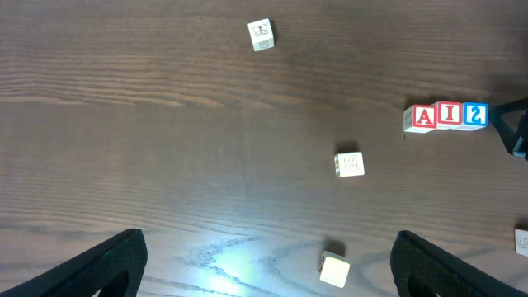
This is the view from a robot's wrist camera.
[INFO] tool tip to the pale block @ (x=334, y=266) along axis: 16 cm
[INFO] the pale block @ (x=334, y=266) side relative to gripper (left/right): right
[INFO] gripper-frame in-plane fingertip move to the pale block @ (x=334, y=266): 8 cm to the right, 20 cm down
